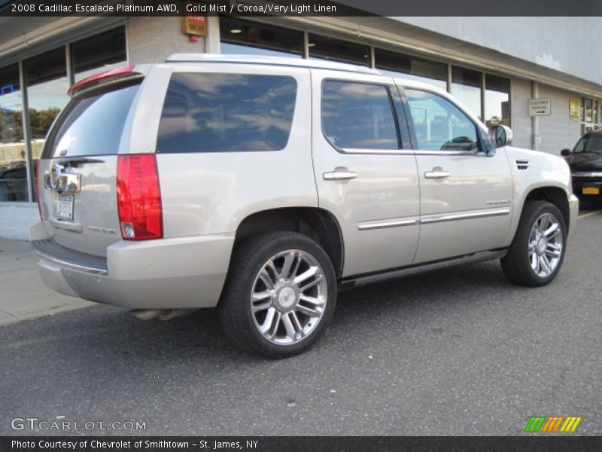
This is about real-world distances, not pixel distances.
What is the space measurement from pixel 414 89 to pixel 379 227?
4.33 feet

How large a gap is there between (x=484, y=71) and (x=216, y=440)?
45.5ft

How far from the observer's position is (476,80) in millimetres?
14289

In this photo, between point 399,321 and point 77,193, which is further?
point 399,321

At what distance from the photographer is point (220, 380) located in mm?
3396

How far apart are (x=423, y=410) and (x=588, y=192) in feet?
35.5

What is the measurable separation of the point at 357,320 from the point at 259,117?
6.21 ft

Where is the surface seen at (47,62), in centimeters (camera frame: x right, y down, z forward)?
(-450, -289, 977)

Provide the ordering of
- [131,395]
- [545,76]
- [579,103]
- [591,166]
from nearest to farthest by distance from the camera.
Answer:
[131,395] → [591,166] → [545,76] → [579,103]

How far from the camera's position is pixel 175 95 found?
3334mm

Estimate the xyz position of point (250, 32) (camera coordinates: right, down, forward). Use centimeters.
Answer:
(-78, -297, 844)

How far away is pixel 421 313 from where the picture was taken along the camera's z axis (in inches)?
184

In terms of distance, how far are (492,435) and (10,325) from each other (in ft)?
13.2

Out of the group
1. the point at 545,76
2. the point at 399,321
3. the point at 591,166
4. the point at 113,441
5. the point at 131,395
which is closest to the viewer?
the point at 113,441

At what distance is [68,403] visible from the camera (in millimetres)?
3139

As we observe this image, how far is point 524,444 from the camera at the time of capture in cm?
260

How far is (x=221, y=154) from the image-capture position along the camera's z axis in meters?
3.38

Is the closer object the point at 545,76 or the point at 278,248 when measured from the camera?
the point at 278,248

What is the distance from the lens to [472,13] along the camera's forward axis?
11711 mm

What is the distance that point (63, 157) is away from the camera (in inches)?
146

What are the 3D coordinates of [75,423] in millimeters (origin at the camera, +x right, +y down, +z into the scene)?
(-1181, 1035, 2885)

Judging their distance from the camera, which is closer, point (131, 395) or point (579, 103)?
point (131, 395)

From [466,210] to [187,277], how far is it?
2525 millimetres
